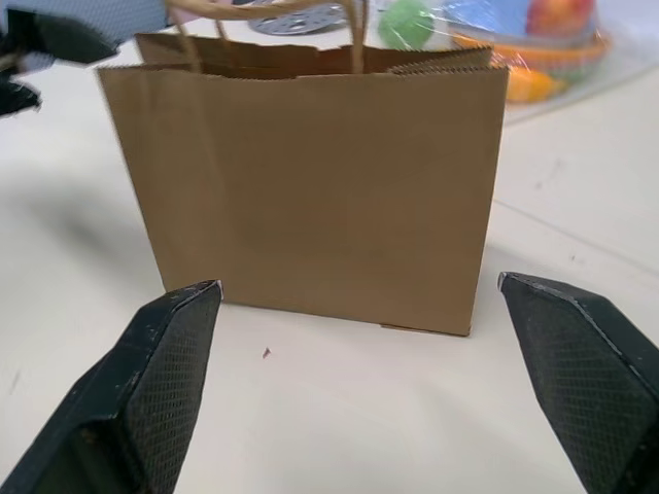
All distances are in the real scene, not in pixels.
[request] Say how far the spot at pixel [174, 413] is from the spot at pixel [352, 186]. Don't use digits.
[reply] six inches
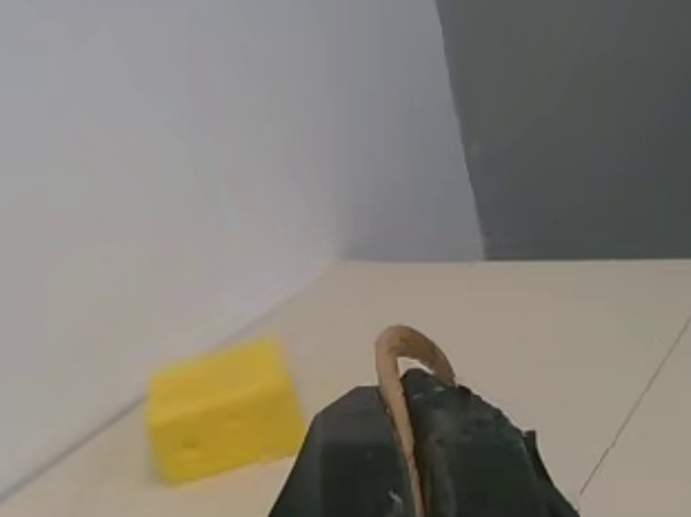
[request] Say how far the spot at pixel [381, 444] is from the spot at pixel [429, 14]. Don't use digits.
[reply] thirty-eight inches
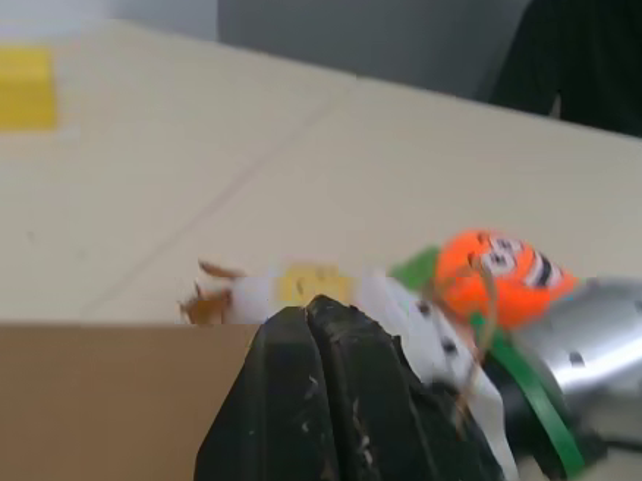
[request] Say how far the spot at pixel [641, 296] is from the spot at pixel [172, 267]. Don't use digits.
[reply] eleven inches
